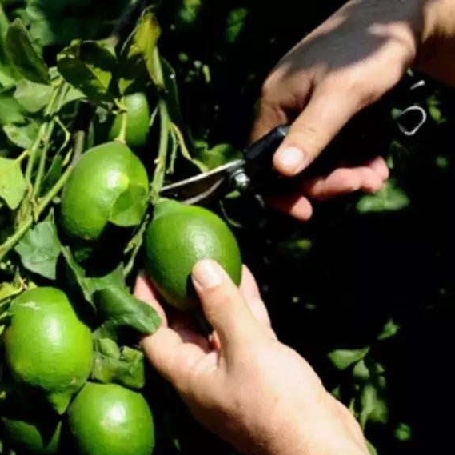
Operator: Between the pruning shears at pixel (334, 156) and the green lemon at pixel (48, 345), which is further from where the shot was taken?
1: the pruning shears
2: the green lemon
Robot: 1
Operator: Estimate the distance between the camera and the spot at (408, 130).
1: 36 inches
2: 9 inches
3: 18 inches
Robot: 1
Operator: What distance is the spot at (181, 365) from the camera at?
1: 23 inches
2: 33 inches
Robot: 2
